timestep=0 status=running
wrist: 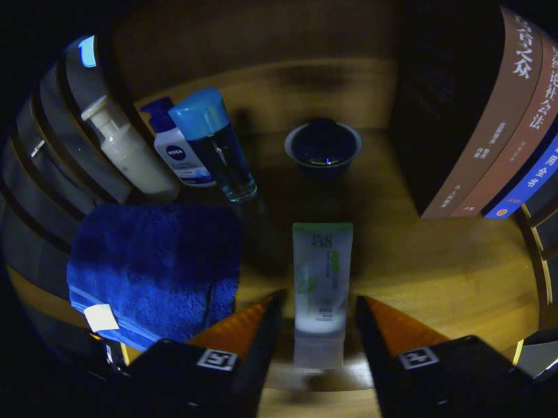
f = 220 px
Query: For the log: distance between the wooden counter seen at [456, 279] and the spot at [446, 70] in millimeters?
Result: 200 millimeters
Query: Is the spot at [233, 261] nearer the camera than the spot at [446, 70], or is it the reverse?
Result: The spot at [446, 70]
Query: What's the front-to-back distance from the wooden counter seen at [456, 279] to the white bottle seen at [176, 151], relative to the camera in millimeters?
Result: 66 millimeters
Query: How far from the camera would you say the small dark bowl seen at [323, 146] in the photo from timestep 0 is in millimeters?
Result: 190 millimeters
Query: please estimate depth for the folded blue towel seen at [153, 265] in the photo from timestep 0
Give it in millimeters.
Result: 146 millimeters
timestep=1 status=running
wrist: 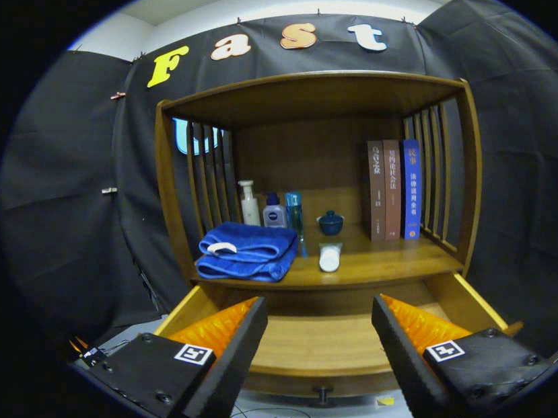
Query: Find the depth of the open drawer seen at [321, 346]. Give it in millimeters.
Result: 306 millimeters
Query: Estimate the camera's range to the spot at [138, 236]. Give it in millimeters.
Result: 1136 millimeters
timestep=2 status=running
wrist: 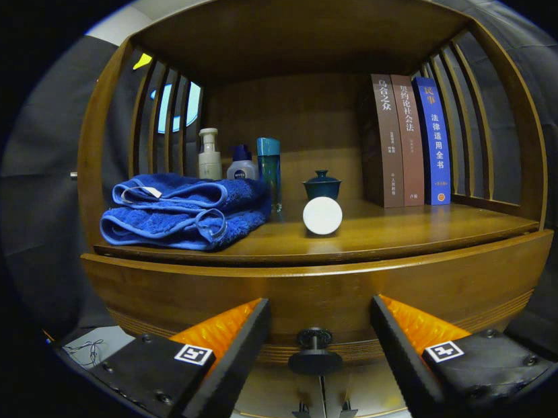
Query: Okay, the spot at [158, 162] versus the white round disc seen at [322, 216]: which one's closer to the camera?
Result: The white round disc seen at [322, 216]
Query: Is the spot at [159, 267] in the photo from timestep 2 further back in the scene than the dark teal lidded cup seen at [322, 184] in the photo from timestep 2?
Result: Nope
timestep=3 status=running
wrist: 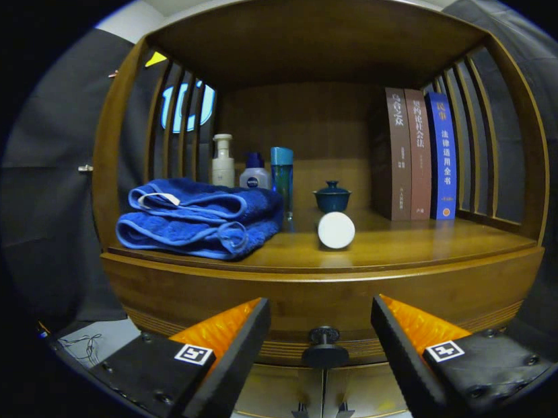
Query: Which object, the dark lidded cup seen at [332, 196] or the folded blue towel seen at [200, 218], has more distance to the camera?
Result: The dark lidded cup
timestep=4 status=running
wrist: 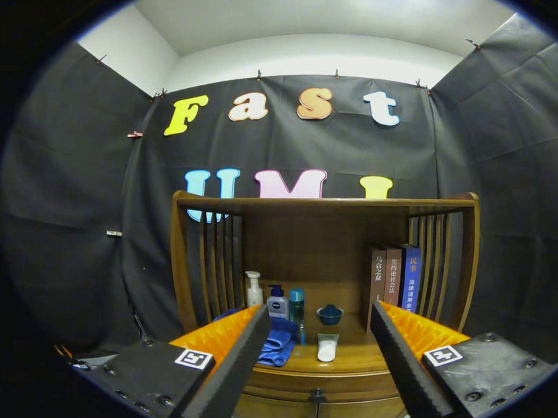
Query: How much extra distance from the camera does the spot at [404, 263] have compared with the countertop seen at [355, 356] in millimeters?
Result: 97 millimeters
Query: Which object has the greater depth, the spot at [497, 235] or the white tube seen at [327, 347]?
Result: The spot at [497, 235]
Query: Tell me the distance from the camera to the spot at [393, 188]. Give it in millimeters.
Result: 987 millimeters
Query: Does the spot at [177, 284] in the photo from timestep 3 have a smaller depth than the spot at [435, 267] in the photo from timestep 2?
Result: Nope
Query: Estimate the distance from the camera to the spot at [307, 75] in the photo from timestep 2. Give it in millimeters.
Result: 446 millimeters
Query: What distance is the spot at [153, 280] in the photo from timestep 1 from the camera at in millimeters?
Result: 1169 millimeters
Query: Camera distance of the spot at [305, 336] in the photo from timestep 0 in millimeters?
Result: 130 millimeters
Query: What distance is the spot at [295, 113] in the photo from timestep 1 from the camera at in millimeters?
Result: 494 millimeters
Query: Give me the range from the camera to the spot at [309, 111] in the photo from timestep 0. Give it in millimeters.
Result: 259 millimeters
